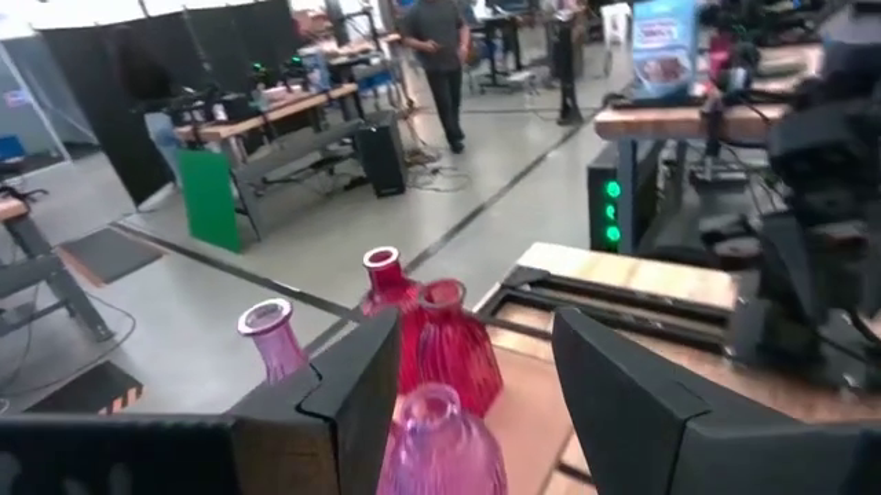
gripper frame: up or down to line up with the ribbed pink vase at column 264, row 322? Move down.
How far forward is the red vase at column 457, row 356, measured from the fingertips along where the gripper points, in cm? Roughly 19.3 cm ahead of the tips.
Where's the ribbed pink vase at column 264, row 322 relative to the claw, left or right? The ribbed pink vase at column 264, row 322? left.
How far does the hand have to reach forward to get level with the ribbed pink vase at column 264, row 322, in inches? I'd say 5.8 in.
